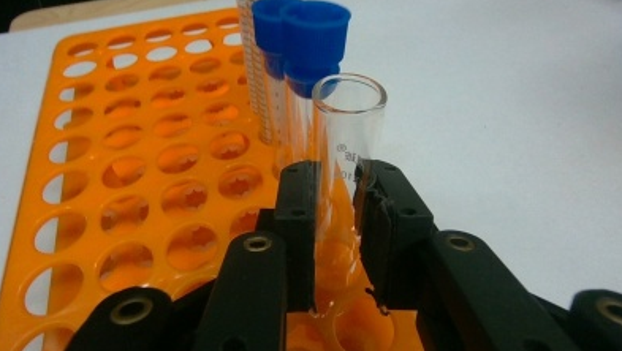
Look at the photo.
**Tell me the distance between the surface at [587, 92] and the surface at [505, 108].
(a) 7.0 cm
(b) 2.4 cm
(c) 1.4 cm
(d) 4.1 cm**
(a)

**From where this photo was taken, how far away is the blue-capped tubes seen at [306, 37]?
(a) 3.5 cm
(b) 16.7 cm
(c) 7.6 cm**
(c)

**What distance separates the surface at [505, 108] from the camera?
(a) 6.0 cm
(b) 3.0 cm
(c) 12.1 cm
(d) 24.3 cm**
(d)

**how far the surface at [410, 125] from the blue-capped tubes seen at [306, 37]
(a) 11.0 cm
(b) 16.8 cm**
(b)

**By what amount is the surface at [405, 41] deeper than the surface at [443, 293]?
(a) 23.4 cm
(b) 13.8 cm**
(a)

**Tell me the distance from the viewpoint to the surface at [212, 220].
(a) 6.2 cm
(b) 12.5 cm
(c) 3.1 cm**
(b)

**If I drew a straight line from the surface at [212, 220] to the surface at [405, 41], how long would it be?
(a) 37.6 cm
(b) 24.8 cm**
(b)

